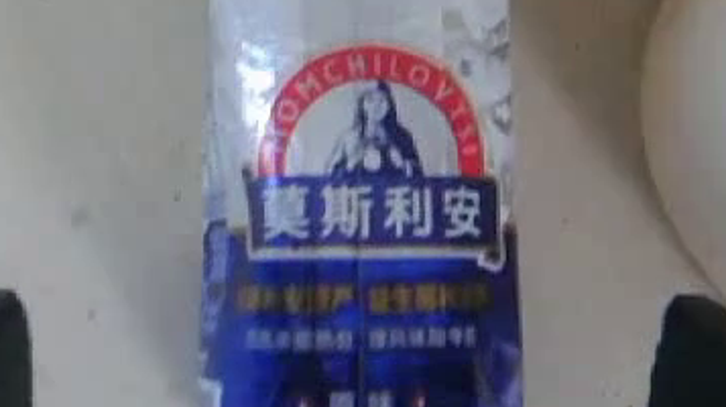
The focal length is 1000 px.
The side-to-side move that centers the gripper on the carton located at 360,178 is 0.1 cm to the right.
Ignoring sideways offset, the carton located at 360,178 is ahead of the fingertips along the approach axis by 3.2 cm.
